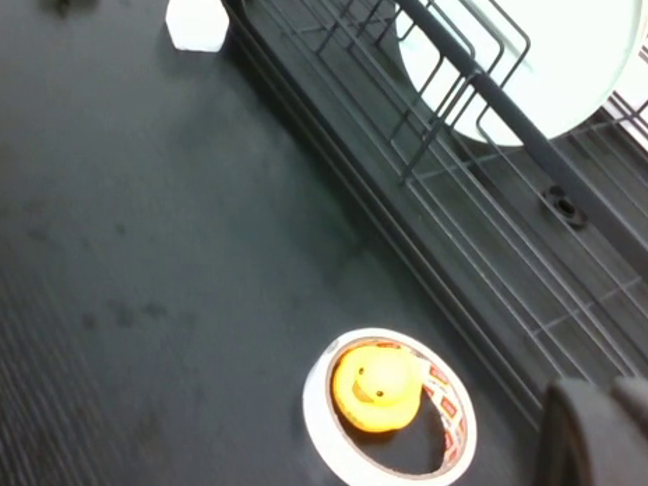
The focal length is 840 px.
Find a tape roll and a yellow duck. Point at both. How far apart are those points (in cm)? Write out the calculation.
Tape roll: pixel (376, 482), depth: about 42.9 cm
Yellow duck: pixel (376, 381), depth: about 44.0 cm
Offset in the image plane: about 4.8 cm
Depth offset = 44.0 - 42.9 = 1.1 cm
Distance = sqrt(offset in the image plane^2 + depth offset^2) = sqrt(4.8^2 + 1.1^2) = 4.9 cm
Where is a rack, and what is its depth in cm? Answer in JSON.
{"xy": [566, 252], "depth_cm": 60.1}
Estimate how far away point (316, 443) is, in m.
0.440
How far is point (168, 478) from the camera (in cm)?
40.1
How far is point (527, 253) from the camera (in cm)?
58.2
